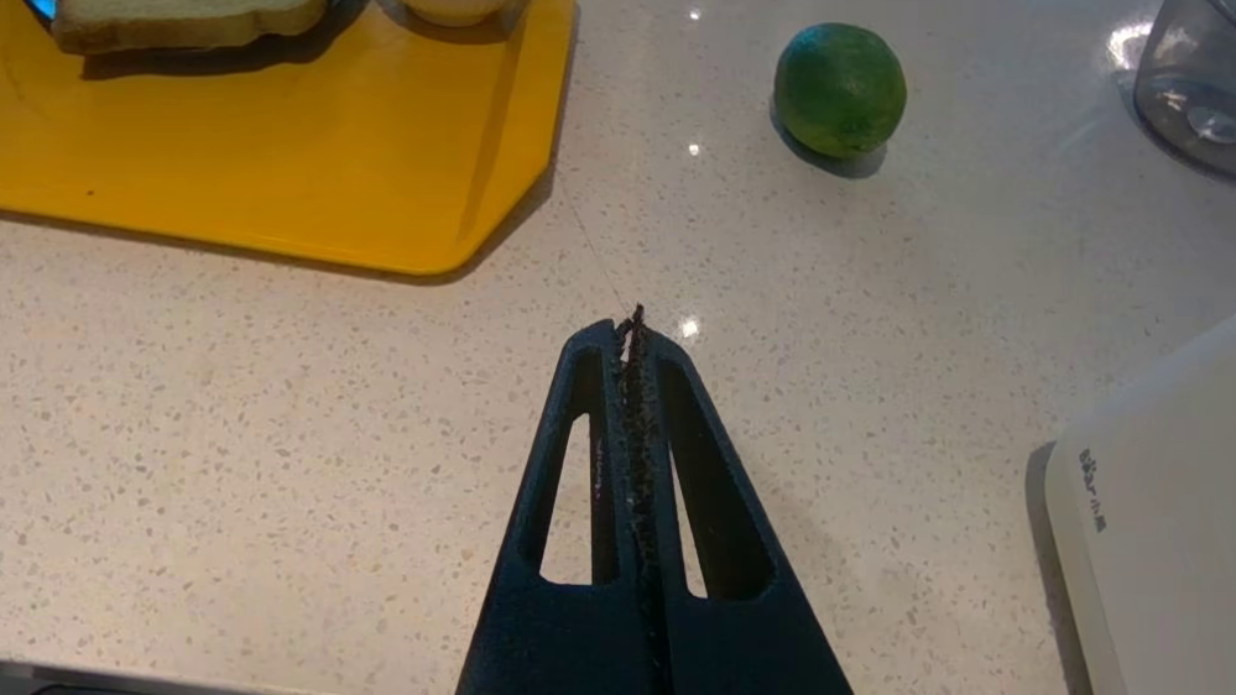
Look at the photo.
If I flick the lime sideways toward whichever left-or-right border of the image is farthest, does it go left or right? left
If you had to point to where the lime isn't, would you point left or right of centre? left
